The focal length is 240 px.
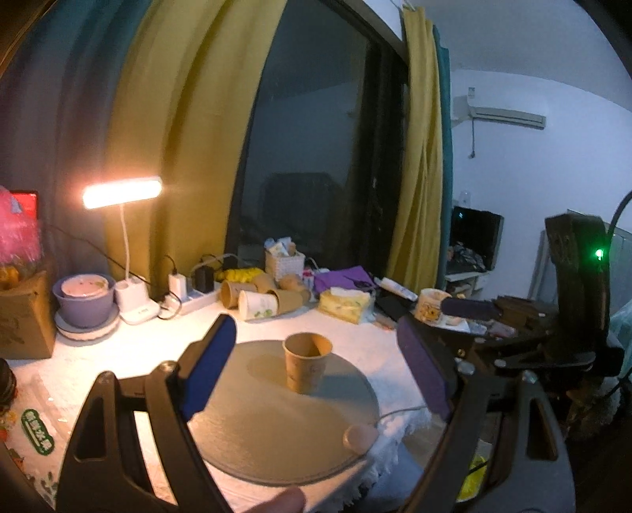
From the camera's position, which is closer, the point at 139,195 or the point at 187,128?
the point at 139,195

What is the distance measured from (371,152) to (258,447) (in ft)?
4.473

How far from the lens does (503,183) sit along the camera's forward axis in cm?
160.4

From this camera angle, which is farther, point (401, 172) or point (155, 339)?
point (401, 172)

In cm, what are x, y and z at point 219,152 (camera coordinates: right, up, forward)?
(-24.2, 26.0, 54.2)

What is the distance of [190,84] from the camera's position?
425 millimetres

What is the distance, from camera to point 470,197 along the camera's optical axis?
178.9 centimetres

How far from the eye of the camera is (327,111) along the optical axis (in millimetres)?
972

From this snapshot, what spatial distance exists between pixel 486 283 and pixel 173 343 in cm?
225.3

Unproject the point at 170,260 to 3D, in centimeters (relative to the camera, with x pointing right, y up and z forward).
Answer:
(-36.8, -1.5, 54.0)

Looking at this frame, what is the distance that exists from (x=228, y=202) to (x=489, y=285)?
2144 millimetres

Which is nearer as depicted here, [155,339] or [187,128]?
[155,339]

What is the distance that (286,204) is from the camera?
92.7 cm

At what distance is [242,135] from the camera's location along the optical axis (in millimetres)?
562

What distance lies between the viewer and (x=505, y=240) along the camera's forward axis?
1.629 metres

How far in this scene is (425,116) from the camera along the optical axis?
1.065 metres

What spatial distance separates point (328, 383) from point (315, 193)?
2.789ft
